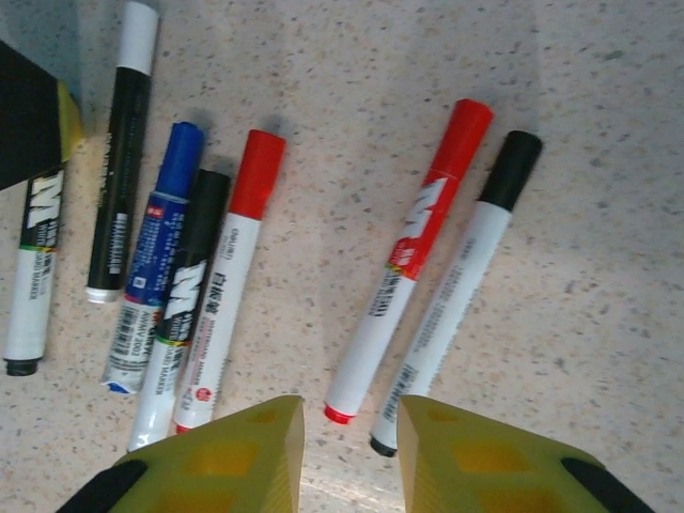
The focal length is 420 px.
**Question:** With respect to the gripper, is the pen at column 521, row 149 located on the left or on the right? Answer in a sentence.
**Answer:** To bring the tool in line with the pen at column 521, row 149, nudge it right.

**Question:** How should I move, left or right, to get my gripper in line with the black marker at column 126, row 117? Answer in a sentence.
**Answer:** The lateral correction needed for the black marker at column 126, row 117 is to the left.

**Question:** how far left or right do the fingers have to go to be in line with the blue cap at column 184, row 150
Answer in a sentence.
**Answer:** The sideways correction needed to align the end effector with the blue cap at column 184, row 150 is 7.4 cm to the left.

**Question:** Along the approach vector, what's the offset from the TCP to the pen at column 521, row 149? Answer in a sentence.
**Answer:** In the pointing direction, the distance still to close between the jaws and the pen at column 521, row 149 is 9.9 cm.

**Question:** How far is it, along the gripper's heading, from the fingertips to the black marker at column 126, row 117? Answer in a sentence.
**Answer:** Ignoring sideways offset, the black marker at column 126, row 117 is ahead of the fingertips along the approach axis by 13.9 cm.

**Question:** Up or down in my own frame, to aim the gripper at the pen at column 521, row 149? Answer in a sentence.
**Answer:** For pointing at the pen at column 521, row 149, the required vertical shift in the end effector's frame is up.

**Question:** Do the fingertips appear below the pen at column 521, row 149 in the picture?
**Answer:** Yep.

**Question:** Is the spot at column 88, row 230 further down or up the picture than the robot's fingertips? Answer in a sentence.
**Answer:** The spot at column 88, row 230 is further up in the picture.

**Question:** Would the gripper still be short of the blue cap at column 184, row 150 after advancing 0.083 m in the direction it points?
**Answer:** Yep.

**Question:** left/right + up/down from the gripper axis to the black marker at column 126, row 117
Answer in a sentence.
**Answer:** In the gripper frame, pointing the fingers straight at the black marker at column 126, row 117 calls for a shift of 10.5 cm to the left and 4.6 cm up.

